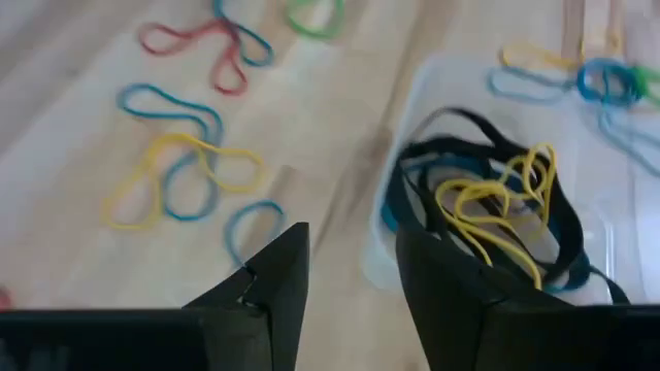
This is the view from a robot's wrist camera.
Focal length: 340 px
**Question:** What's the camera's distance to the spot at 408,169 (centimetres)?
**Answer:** 23.3

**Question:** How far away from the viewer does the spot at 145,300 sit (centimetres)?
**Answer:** 20.0

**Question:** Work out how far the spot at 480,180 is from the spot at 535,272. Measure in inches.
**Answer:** 2.8

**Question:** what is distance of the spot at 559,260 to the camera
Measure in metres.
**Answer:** 0.213

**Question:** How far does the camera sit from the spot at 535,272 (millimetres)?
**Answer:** 192

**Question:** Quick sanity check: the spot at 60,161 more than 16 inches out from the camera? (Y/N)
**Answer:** N

